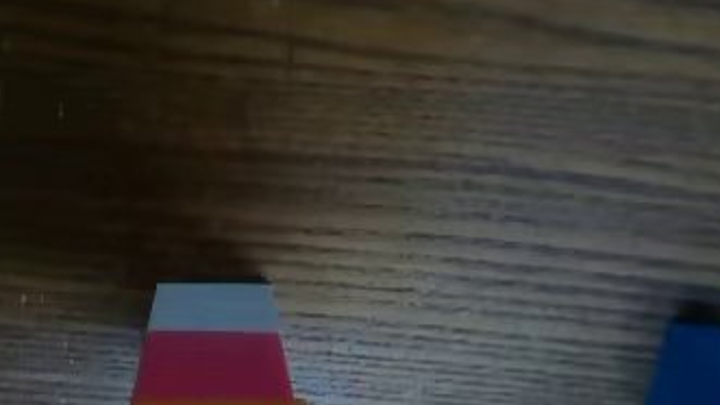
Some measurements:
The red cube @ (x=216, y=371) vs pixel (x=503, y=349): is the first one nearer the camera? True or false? True.
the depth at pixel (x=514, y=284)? 16.8 cm.
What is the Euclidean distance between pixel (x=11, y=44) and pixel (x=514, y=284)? 12.0 cm.
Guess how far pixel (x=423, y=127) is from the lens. 15.5 cm.
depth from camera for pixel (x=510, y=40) 15.5 cm.
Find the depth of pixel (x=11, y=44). 13.4 cm.
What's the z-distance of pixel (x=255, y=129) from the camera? 14.8 cm.
